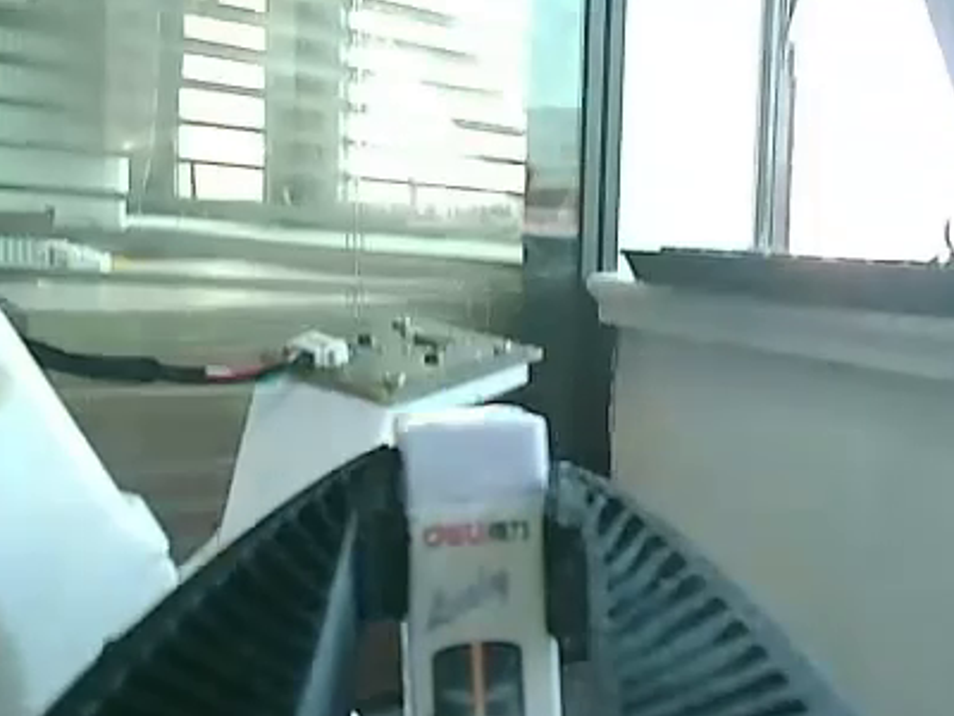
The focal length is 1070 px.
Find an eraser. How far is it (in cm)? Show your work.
Pixel: (480, 640)
Edge pixels: (407, 635), (547, 628)
Apparent size = sqrt((547 - 407)**2 + (635 - 628)**2) = 140 px
Actual size ~ 1.6 cm
Depth = focal length * actual size / apparent size = 1070 * 1.6 / 140 = 12.2 cm
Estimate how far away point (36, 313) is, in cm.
61.1
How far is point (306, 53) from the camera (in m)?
0.687
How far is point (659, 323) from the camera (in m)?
0.671
